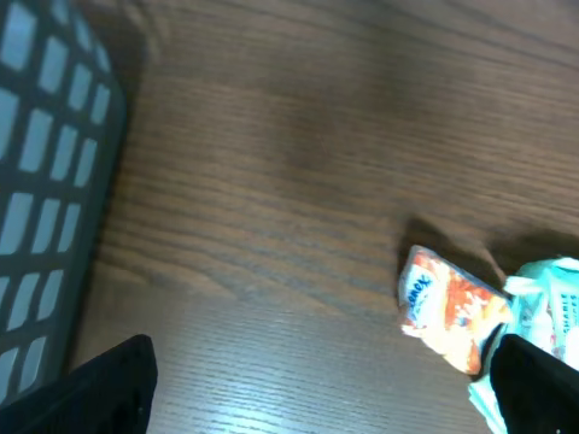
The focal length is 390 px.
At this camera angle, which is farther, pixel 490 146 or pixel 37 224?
pixel 490 146

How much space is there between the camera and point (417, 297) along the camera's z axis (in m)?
0.216

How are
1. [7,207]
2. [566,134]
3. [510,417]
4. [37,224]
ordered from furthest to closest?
[566,134]
[37,224]
[7,207]
[510,417]

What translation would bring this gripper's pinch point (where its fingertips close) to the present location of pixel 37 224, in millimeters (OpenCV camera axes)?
(-126, -30, 100)

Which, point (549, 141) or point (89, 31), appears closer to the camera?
point (89, 31)

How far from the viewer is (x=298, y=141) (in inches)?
10.61

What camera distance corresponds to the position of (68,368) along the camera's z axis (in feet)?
0.873

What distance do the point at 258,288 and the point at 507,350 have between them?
0.632ft

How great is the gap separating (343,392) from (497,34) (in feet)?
0.886

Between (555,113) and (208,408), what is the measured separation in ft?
1.014

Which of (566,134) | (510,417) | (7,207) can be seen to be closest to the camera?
(510,417)

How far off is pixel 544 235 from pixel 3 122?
0.989ft

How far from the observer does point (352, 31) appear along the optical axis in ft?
0.898

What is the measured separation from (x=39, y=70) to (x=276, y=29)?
0.159 metres

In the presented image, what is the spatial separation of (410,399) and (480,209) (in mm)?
135

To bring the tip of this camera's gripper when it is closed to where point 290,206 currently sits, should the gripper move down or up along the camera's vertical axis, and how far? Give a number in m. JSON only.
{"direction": "up", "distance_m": 0.041}

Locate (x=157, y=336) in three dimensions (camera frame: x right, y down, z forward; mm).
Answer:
(-86, 79, 264)

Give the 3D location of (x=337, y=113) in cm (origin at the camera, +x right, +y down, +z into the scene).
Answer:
(3.3, -7.1, 26.9)

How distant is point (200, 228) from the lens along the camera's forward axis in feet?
0.883

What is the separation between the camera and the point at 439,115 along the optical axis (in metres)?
0.264

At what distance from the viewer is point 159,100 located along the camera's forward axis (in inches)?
11.00

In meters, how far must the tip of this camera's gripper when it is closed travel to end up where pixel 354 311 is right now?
0.168

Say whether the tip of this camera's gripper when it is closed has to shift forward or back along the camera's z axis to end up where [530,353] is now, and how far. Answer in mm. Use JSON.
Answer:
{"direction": "back", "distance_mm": 20}

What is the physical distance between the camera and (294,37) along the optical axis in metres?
0.277

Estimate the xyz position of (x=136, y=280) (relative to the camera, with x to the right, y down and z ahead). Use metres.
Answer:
(-0.101, 0.042, 0.269)

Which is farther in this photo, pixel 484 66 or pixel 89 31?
pixel 484 66

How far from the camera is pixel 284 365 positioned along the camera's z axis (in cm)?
25.6
